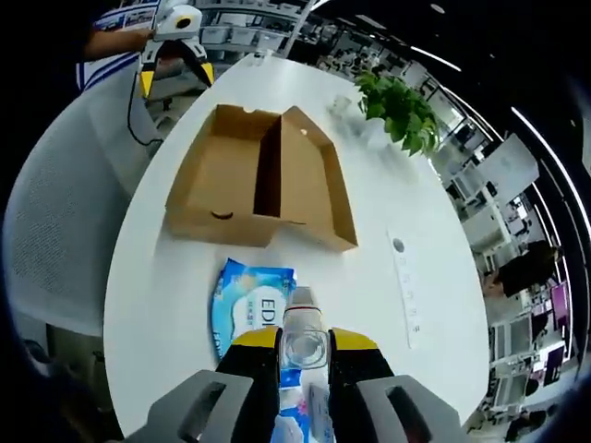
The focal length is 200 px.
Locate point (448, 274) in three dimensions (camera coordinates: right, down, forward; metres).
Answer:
(0.470, 0.122, 0.504)

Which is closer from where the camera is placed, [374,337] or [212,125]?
[374,337]

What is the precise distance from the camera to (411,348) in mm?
332

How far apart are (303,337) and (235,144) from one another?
1.443ft

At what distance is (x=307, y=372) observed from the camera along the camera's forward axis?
248 mm

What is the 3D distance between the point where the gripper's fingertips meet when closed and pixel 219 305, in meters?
0.157

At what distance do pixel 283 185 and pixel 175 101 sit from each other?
231.3 cm

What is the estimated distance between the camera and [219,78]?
0.567 m

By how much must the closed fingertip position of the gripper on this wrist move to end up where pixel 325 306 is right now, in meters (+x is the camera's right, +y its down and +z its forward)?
(0.025, 0.061, 0.184)

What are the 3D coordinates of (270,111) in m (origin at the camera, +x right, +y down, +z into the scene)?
(-0.110, -0.409, 0.534)

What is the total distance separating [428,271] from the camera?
46.4 cm

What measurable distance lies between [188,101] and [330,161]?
2.203 meters

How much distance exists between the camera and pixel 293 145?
35.9cm

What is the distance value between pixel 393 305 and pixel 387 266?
0.291ft

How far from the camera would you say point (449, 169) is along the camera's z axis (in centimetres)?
321.1

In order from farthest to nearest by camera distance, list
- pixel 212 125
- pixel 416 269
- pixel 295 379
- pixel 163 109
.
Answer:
pixel 163 109 → pixel 416 269 → pixel 212 125 → pixel 295 379

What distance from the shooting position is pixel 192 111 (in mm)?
415

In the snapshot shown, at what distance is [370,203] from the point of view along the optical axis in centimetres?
48.6

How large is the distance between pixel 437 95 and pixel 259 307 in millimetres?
6764

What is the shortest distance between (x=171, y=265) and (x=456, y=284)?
777 mm

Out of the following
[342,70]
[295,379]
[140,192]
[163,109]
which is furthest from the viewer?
[342,70]

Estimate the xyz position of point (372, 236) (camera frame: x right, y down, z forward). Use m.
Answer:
(0.157, -0.001, 0.430)

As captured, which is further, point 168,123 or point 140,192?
point 168,123

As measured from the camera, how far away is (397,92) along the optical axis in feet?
1.421

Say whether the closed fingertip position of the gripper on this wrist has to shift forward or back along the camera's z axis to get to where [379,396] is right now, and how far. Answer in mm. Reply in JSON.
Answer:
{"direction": "back", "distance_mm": 83}

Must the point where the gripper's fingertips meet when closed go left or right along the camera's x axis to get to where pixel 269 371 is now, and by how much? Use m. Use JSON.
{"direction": "left", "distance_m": 0.025}

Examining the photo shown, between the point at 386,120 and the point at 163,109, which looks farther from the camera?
the point at 163,109
